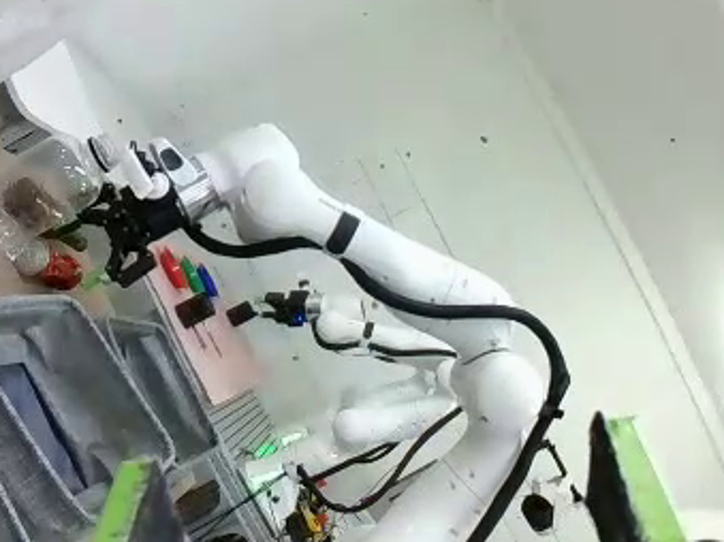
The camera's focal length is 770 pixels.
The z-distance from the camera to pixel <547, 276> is 3.6m.
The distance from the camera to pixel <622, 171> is 3.5m.
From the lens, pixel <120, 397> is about 0.8m away.
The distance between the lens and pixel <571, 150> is 3.6m.
